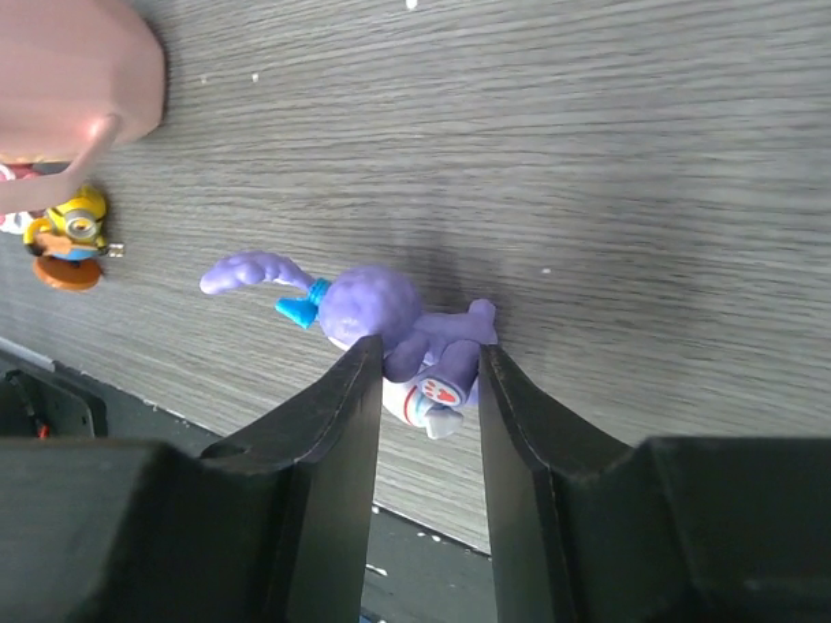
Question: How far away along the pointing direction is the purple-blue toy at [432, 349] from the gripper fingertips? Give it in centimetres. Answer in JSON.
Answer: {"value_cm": 0.7}

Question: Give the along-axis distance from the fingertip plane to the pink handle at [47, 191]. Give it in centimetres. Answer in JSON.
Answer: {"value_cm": 7.1}

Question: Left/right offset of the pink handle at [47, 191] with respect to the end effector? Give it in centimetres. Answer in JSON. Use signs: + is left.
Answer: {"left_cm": 14.1}

